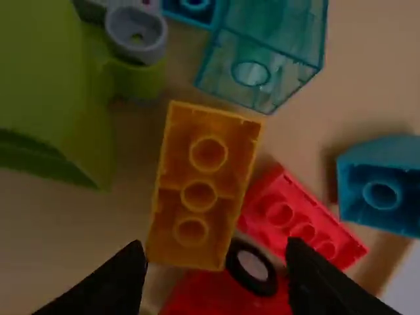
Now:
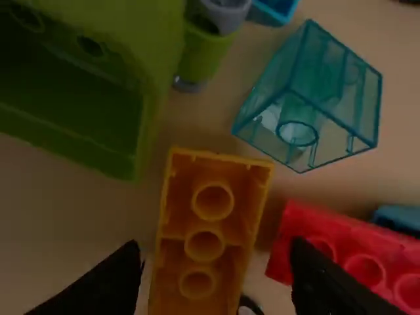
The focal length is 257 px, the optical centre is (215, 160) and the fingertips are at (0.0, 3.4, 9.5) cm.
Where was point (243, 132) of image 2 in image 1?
[203, 83]
